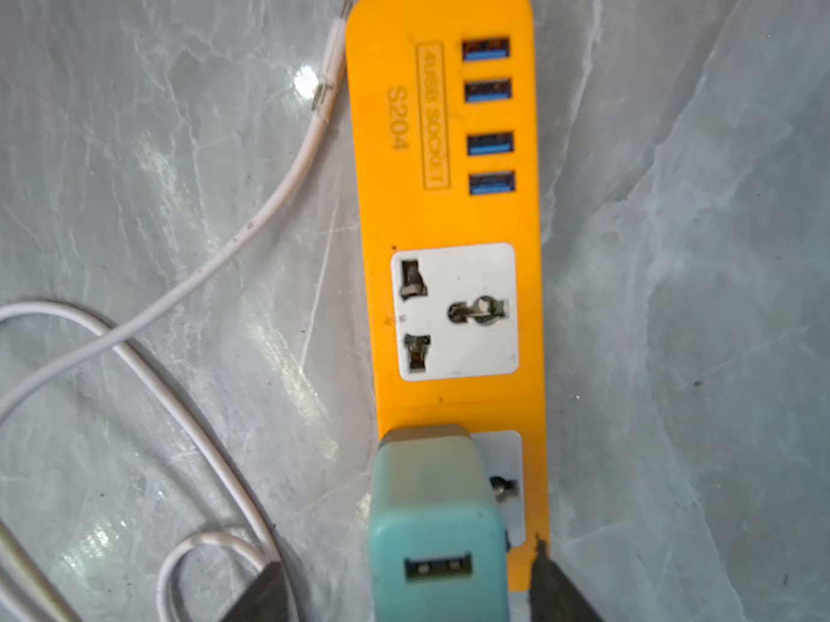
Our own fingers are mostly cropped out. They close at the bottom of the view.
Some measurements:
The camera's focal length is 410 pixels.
offset from gripper axis to the orange power strip @ 447,220:
0 in right and 3 in up.
fingertip distance (the teal USB adapter @ 440,595):
1 in.
the orange power strip @ 447,220 along-axis distance ahead of gripper:
2 in.
